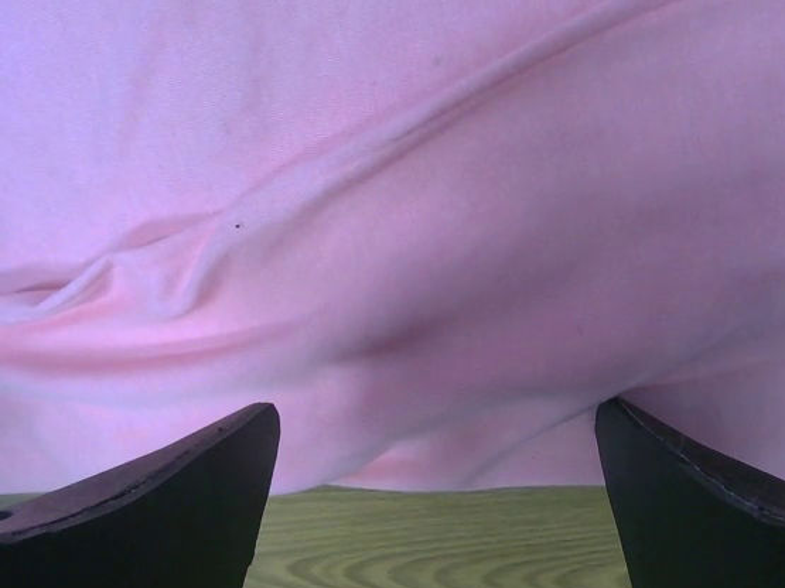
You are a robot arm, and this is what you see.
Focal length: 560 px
**Question:** pointing line of jaws within 1.5 cm of the cloth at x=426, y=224
Yes or no?
**Answer:** no

**Question:** Would moving the gripper 2 cm in its pointing direction leave it still before the cloth? Yes or no?
**Answer:** yes

